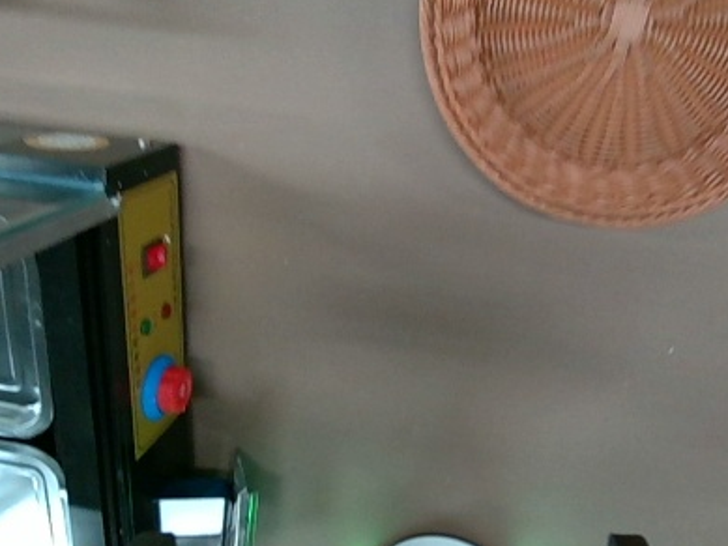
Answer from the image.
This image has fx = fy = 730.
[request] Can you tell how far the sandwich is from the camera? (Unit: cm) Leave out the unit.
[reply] Sandwich not found.
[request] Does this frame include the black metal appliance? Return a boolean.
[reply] True
